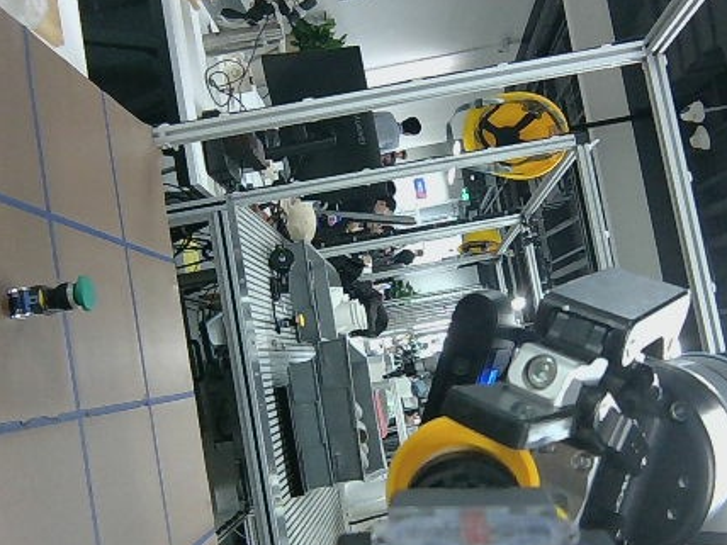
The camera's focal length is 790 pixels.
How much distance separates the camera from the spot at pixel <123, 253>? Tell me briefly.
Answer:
The spot at pixel <123, 253> lies at roughly 121.5 cm from the camera.
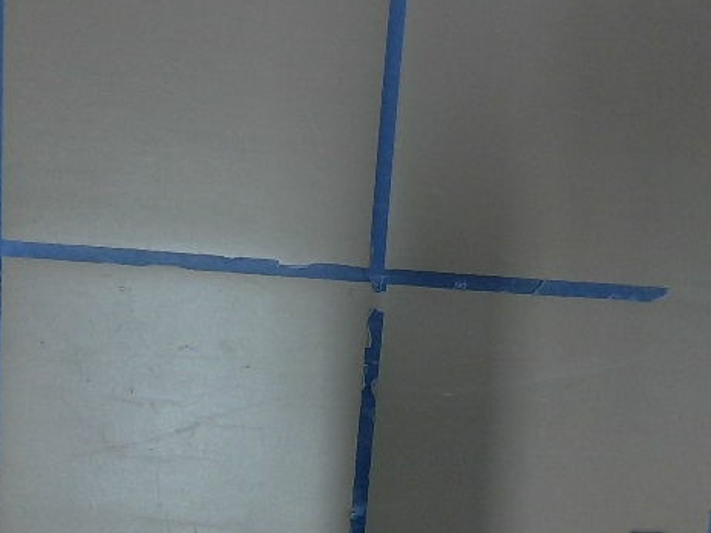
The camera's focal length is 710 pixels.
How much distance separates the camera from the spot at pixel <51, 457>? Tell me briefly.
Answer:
The spot at pixel <51, 457> lies at roughly 45.5 cm from the camera.
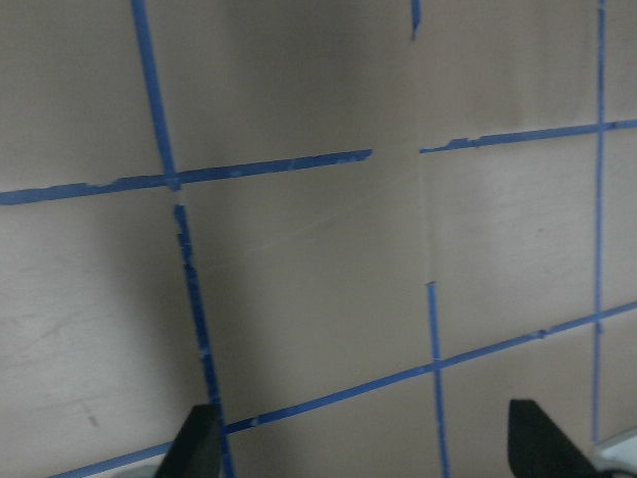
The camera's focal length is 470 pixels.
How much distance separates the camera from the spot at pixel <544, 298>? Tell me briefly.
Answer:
The spot at pixel <544, 298> lies at roughly 57.0 cm from the camera.
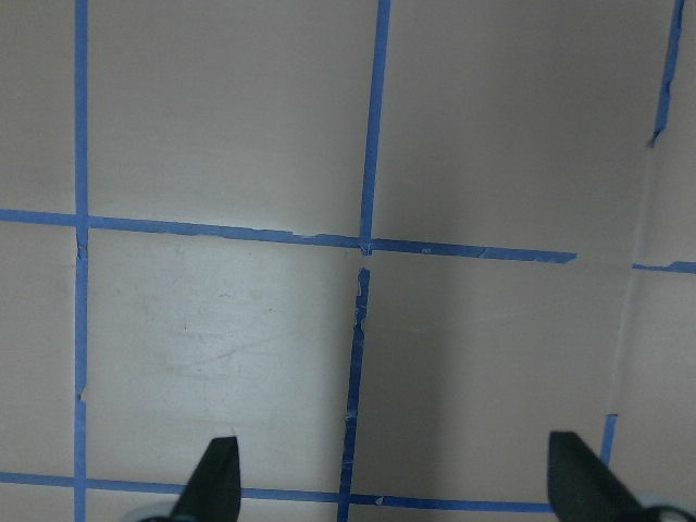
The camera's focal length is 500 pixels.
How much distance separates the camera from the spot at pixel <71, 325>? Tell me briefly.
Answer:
The spot at pixel <71, 325> lies at roughly 44.0 cm from the camera.
